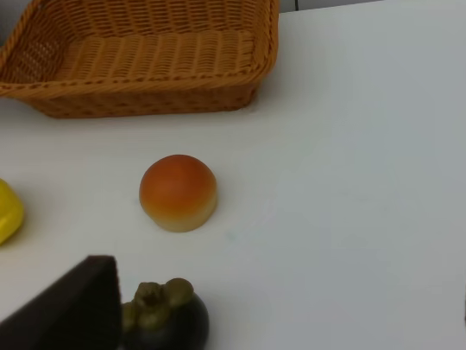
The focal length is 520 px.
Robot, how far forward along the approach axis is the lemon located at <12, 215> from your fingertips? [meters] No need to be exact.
approximately 0.30 meters
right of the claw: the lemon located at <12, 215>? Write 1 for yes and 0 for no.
0
